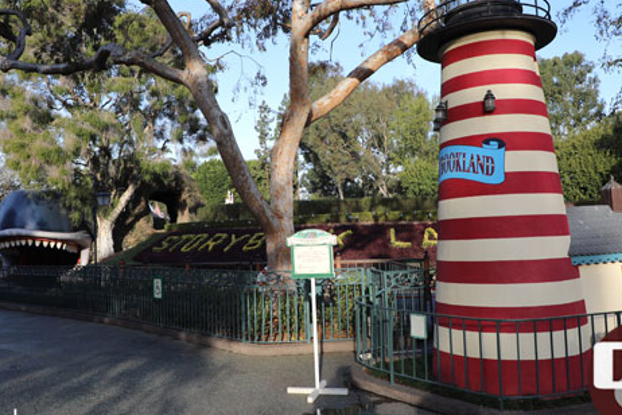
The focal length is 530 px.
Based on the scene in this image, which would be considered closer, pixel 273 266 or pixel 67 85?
pixel 273 266

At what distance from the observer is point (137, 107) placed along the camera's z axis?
95.0 feet

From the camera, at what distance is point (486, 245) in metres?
6.70

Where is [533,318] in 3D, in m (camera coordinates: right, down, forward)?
(2.68, 1.33, 6.48)

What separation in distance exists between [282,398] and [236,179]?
17.6 feet

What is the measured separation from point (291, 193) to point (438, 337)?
5365 mm

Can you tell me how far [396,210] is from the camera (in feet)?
117

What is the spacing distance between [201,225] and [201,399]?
27.7 metres

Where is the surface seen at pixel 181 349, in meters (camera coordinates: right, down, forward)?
(-2.53, 2.75, 10.39)

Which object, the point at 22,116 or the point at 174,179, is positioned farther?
the point at 174,179

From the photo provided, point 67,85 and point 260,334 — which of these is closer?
point 260,334

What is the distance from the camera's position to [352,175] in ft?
173

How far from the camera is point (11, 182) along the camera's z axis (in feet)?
132

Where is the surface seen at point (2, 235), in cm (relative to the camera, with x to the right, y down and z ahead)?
(-1179, 104, 2013)

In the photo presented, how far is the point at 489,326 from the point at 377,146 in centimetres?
4653

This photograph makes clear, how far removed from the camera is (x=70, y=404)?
6.98 meters

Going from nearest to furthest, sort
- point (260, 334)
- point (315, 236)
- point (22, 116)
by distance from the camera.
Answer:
point (315, 236), point (260, 334), point (22, 116)

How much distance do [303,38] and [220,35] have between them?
13.5ft

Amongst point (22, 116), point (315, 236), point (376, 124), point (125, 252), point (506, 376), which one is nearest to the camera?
point (506, 376)

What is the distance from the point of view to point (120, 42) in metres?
25.3

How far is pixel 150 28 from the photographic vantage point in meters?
28.0

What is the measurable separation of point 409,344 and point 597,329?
3.16 m

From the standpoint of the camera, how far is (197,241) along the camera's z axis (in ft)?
101
